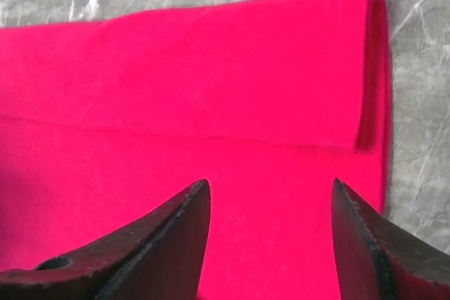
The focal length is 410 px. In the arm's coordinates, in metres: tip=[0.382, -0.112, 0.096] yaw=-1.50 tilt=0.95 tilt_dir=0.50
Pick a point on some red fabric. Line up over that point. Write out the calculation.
Red fabric: pixel (79, 124)
Spot straight below the gripper: (348, 170)
Error right in the picture ≈ -0.226 m
Error up in the picture ≈ 0.023 m
Picture right, in the arm's axes = (cos(yaw), sin(yaw)) = (cos(-1.50), sin(-1.50)) = (0.071, -0.997)
Picture up, in the arm's axes = (-sin(yaw), cos(yaw)) = (0.997, 0.071)
Move = error right × picture right + error up × picture up = -0.226 × (0.071, -0.997) + 0.023 × (0.997, 0.071) = (0.007, 0.227) m
Goal = tip + move = (0.382, -0.112) + (0.007, 0.227) = (0.389, 0.115) m
Length of the move = √(0.007² + 0.227²) = 0.227 m
Lined up already (within 0.02 m)? 0.227 ≥ 0.02, so no
